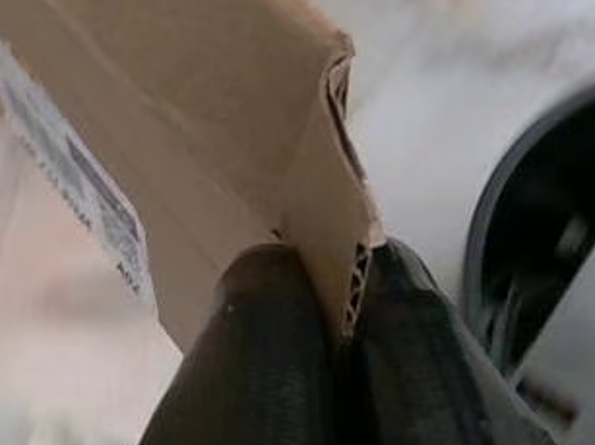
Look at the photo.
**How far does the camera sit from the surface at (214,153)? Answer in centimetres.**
10.5

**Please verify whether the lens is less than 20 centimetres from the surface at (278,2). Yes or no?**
yes

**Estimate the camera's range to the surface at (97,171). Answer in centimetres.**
16.0

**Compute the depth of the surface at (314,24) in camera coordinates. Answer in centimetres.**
7.5

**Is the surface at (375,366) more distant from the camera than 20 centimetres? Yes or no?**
no

